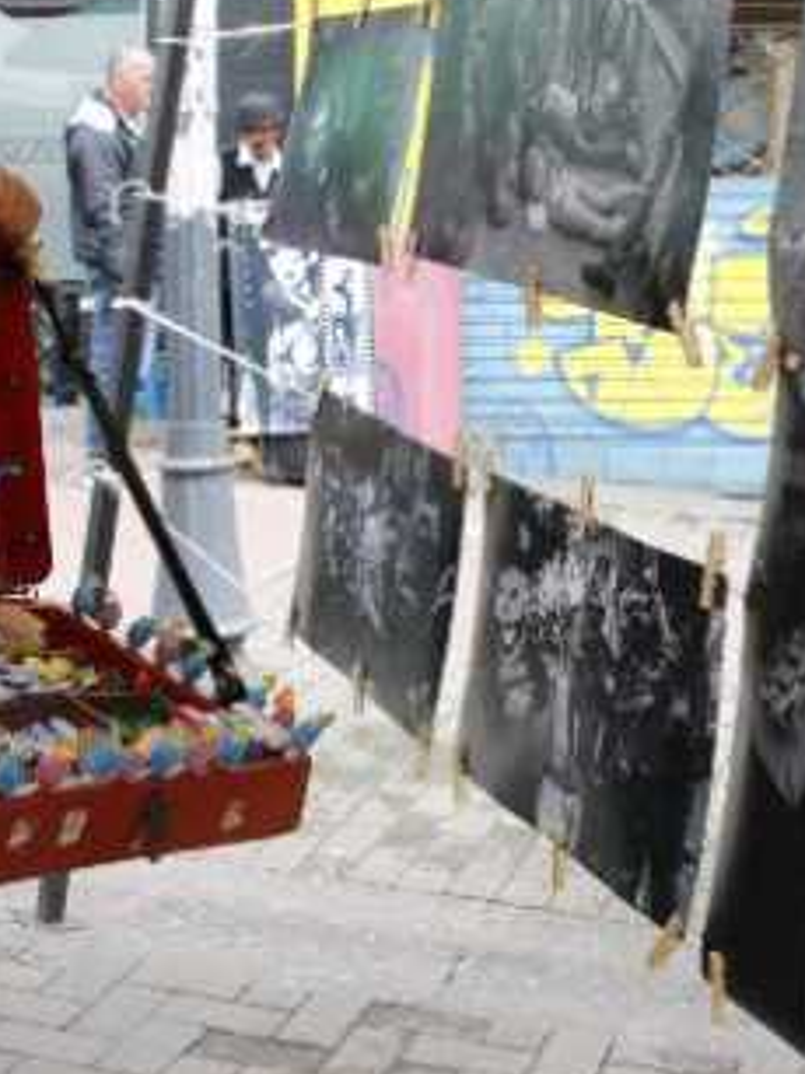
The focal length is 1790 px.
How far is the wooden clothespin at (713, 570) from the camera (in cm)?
290.6
